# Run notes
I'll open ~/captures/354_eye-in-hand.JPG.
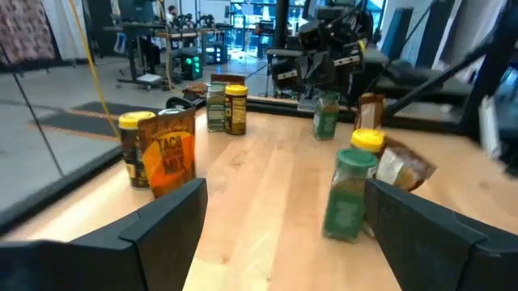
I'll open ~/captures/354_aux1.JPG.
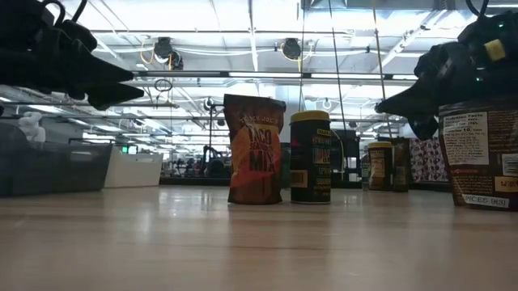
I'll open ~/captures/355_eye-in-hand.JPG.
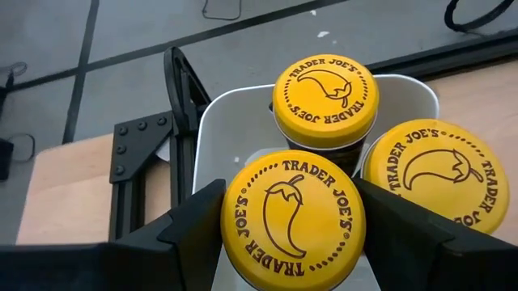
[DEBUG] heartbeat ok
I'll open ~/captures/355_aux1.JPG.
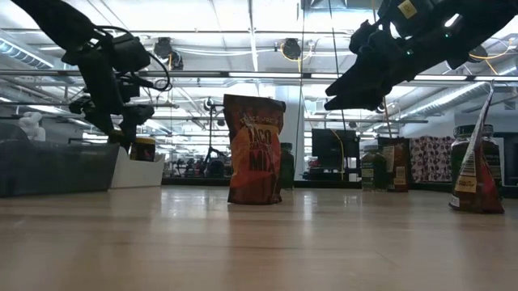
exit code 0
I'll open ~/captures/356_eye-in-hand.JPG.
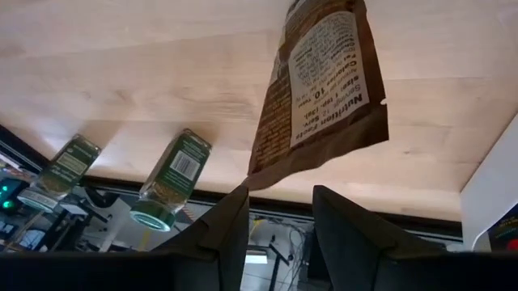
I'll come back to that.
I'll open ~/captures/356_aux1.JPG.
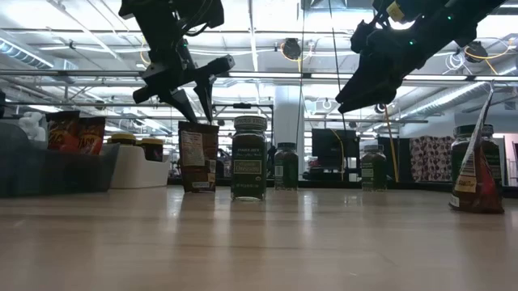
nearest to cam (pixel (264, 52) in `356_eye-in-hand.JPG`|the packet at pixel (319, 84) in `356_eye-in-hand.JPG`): the packet at pixel (319, 84) in `356_eye-in-hand.JPG`
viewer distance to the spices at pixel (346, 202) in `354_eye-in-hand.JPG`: 29.2 cm
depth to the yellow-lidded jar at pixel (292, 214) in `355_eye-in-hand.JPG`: 8.4 cm
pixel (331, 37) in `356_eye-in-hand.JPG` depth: 11.4 cm
